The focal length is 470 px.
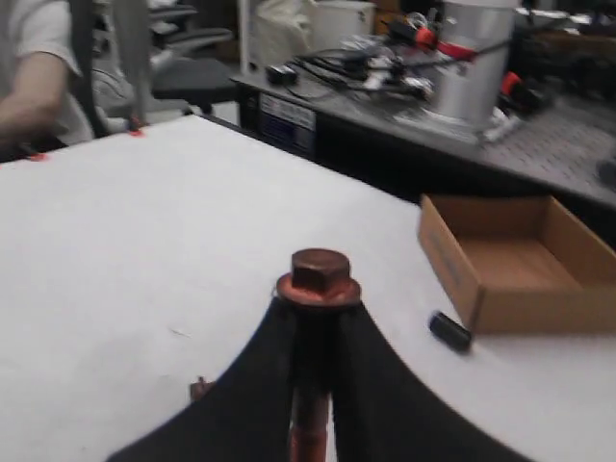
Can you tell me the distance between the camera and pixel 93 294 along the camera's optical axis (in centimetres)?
41.1

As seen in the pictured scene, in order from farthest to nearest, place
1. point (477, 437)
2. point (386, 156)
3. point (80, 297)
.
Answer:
point (386, 156), point (80, 297), point (477, 437)

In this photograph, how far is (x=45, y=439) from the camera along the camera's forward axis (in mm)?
290

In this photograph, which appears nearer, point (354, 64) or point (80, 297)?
point (80, 297)

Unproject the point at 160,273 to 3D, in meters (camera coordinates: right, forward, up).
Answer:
(-0.144, 0.443, -0.060)

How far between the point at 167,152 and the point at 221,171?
10.4 cm

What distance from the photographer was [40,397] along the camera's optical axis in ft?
1.035

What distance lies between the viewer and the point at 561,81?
920mm

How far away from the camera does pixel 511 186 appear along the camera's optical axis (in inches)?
22.62

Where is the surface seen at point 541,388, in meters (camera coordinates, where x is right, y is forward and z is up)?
(0.176, 0.365, -0.138)

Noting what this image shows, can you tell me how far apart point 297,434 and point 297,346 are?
0.025m

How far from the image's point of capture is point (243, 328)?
0.389 m

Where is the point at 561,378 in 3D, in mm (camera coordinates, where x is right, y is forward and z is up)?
(197, 376, -134)

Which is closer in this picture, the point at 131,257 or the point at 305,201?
the point at 131,257

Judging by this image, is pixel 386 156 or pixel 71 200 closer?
pixel 71 200

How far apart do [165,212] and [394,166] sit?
1.036 feet

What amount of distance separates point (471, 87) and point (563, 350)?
14.18 inches

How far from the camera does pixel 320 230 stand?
1.758ft

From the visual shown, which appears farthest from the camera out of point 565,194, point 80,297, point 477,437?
point 565,194

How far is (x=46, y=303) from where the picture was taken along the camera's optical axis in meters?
0.395

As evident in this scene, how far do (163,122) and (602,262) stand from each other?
2.201 feet

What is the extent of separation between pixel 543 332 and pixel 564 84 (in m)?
0.684

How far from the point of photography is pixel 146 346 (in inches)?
14.35
